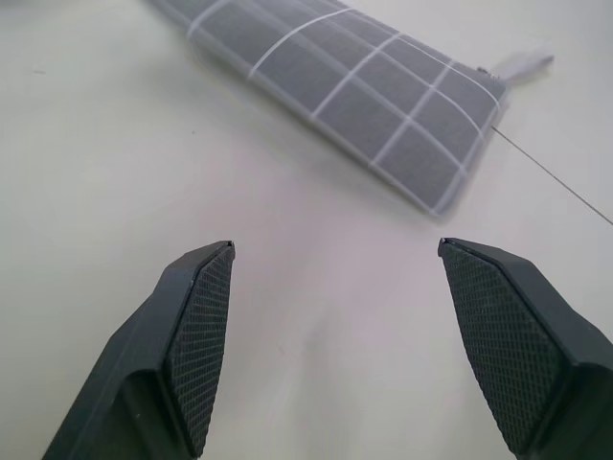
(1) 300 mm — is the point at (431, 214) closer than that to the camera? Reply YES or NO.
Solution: YES
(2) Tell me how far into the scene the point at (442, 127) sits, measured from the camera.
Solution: 204 mm
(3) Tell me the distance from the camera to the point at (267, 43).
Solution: 202 mm
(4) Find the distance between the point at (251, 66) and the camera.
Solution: 198 mm
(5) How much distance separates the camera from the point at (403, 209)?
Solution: 201 mm
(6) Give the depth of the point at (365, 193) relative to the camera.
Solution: 202 mm
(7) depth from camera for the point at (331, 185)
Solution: 200 mm
